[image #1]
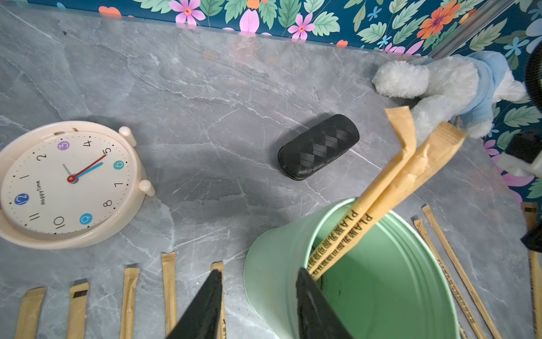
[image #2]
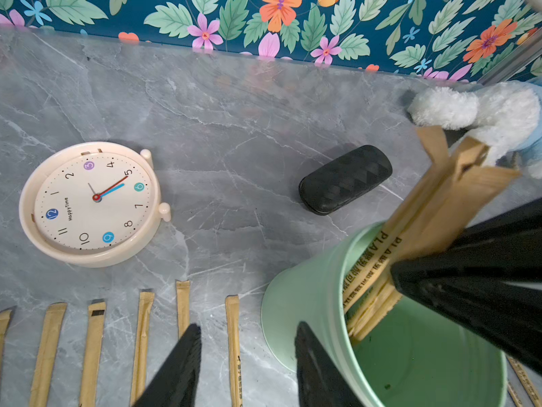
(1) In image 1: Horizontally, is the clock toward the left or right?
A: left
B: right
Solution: A
